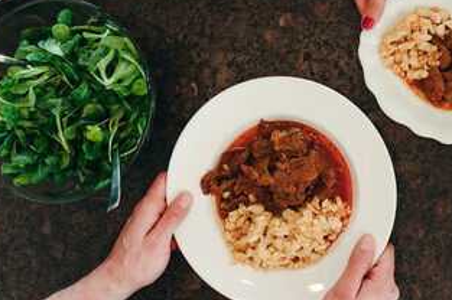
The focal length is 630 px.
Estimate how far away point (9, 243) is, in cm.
82.2
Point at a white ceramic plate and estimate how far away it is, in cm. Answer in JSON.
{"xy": [244, 117], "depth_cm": 75.1}
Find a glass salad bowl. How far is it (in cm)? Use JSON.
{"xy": [52, 114], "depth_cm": 72.0}
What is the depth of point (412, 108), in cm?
74.5
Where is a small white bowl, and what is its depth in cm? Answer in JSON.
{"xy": [422, 108], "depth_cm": 74.5}
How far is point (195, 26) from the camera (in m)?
0.807
